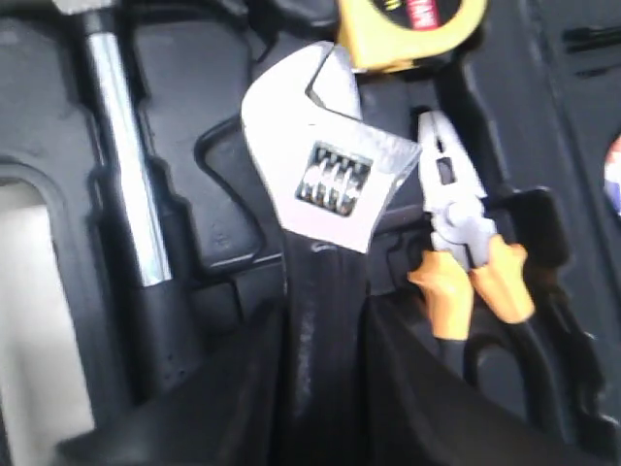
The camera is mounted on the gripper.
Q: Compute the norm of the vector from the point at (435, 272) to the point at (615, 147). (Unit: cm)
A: 9.6 cm
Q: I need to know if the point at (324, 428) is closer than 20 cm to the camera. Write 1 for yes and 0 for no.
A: 1
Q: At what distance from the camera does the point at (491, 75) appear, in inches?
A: 7.5 in
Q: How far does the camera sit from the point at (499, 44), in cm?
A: 19.2 cm
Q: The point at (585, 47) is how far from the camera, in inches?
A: 7.8 in
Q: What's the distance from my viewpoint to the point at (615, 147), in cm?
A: 20.4 cm
